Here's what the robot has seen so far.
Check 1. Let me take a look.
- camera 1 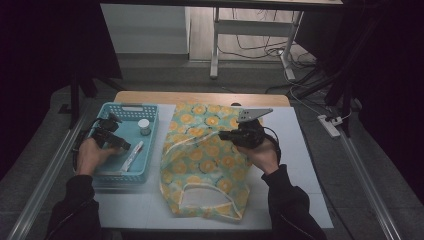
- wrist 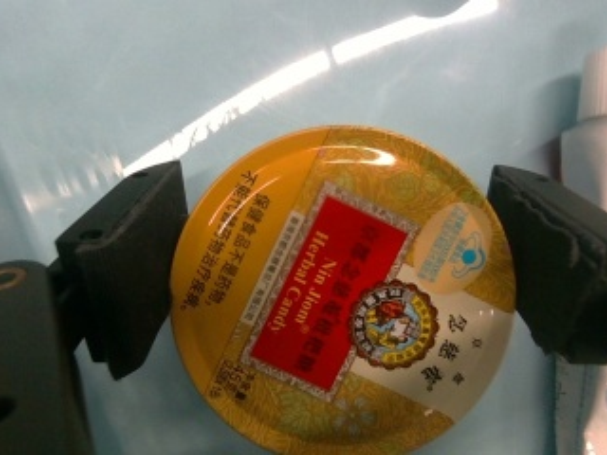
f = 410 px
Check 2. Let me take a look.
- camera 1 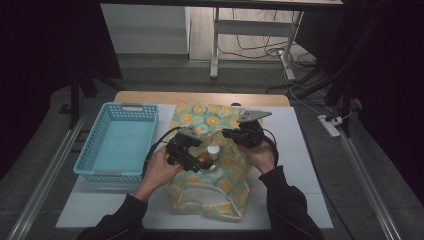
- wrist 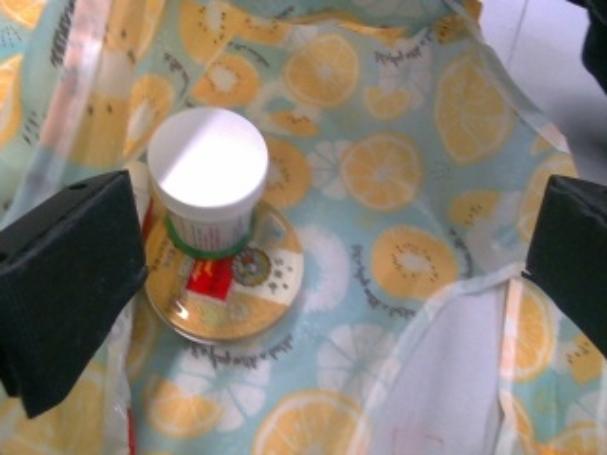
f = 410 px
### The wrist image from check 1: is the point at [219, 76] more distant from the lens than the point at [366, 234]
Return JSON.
{"value": true}

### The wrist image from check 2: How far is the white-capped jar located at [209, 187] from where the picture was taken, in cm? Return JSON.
{"value_cm": 13.6}

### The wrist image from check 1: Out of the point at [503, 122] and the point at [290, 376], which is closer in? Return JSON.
{"value": "point at [290, 376]"}

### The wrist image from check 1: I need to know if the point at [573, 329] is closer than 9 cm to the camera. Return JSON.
{"value": true}

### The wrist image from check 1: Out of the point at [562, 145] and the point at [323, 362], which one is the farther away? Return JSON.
{"value": "point at [562, 145]"}

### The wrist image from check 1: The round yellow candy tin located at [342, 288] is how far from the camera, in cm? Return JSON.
{"value_cm": 7.1}

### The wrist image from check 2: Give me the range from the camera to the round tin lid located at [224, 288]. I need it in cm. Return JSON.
{"value_cm": 17.6}

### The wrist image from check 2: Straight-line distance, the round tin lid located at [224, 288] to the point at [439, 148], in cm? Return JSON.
{"value_cm": 13.3}

